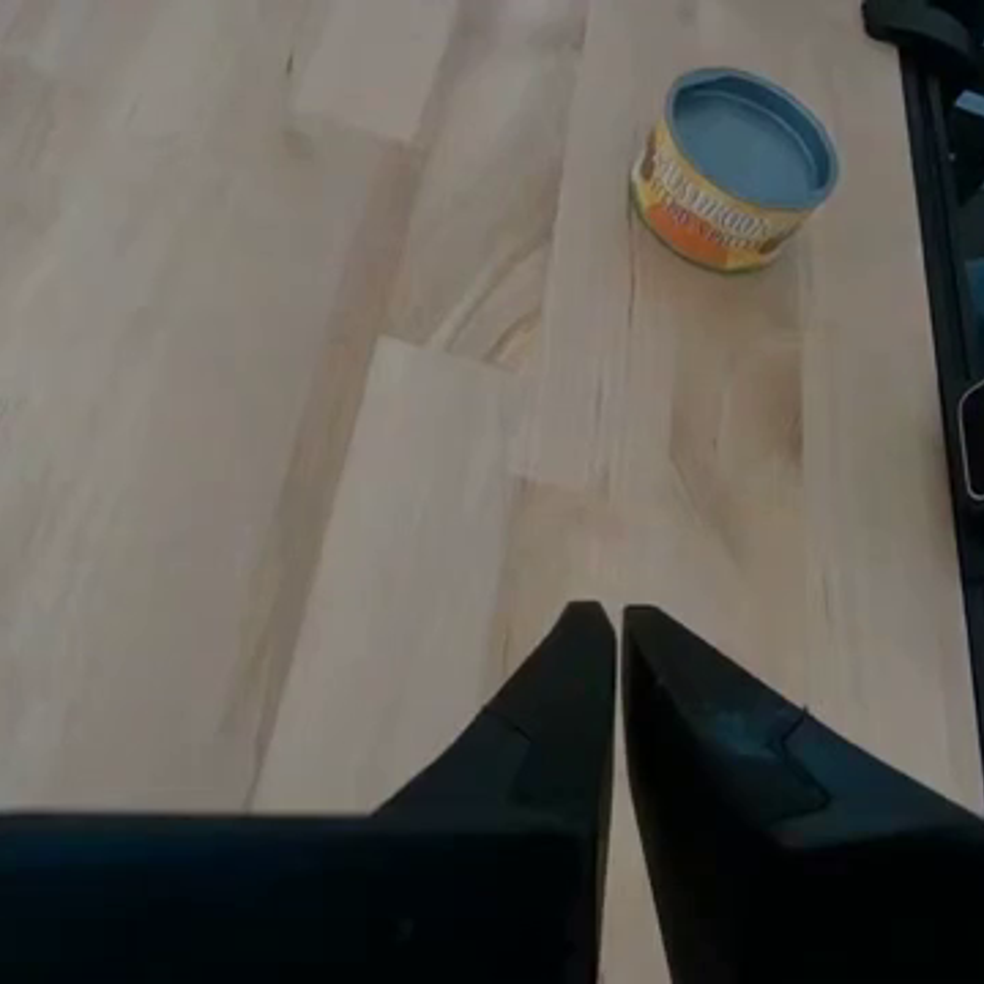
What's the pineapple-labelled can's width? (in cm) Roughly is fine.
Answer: I'd say 6 cm.
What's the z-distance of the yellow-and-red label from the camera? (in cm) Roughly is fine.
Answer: Somewhere near 30 cm.
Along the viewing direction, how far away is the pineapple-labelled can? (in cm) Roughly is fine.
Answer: 30 cm from the camera.
